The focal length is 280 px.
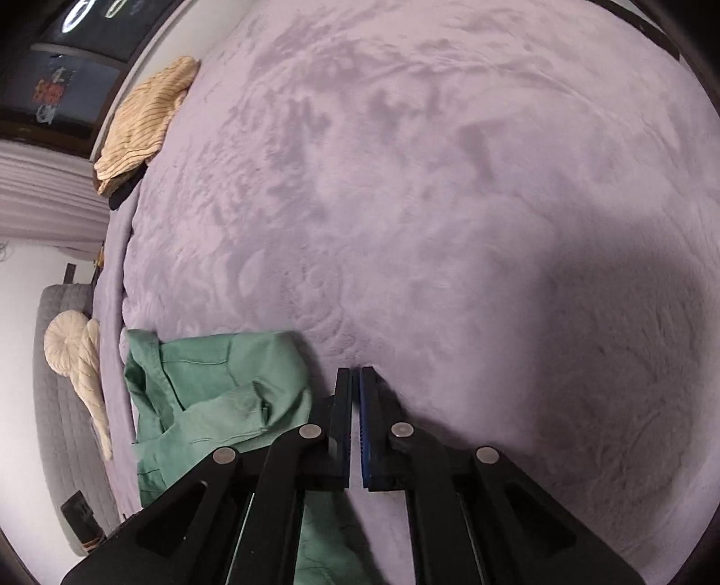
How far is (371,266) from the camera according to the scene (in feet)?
0.358

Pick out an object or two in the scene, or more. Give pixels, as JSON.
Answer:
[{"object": "folded cream striped garment", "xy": [144, 117]}, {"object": "cream knotted cushion", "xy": [76, 360]}]

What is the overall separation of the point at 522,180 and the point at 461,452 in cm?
8.3

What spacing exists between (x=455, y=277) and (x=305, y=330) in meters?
0.072

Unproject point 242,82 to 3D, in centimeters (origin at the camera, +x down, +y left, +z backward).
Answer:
(-30.2, 14.8, -25.6)

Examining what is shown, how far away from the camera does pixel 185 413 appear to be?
15.5 centimetres

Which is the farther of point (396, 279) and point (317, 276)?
point (317, 276)

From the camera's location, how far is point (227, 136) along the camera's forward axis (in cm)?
23.5

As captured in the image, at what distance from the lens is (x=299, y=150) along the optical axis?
0.151 m

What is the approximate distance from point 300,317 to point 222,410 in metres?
0.072

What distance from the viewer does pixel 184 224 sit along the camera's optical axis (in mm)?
239

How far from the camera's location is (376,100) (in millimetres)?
103

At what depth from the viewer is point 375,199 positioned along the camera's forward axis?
109 millimetres

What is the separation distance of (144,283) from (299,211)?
1.035ft

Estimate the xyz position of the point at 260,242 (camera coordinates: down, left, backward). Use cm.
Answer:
(-3.8, 5.4, -15.4)

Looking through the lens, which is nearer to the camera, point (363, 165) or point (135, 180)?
point (363, 165)

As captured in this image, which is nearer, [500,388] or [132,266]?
[500,388]

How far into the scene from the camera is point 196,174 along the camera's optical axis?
265 mm
